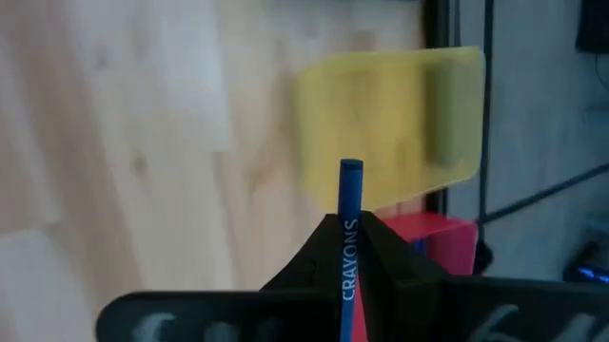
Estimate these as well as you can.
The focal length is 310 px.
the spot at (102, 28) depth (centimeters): 19.8
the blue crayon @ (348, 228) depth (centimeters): 8.9
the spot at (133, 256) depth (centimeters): 23.9
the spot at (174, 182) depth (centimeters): 24.2
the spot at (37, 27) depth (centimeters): 18.4
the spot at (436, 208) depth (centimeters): 37.4
